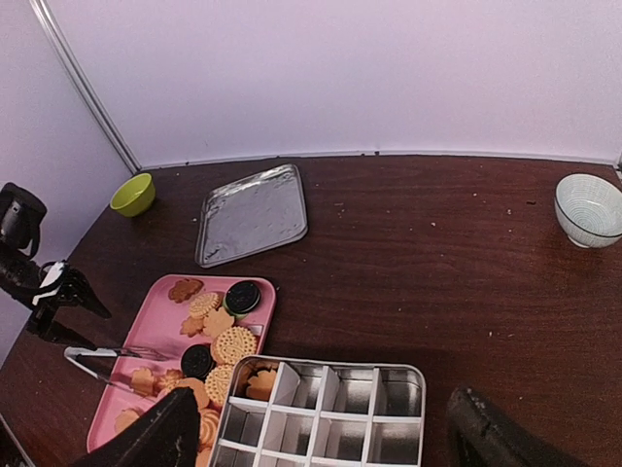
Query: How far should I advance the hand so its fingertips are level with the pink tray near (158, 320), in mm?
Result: approx. 280 millimeters
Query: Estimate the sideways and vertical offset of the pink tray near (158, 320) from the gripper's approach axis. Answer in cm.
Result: left by 23.1 centimeters, then down by 20.6 centimeters
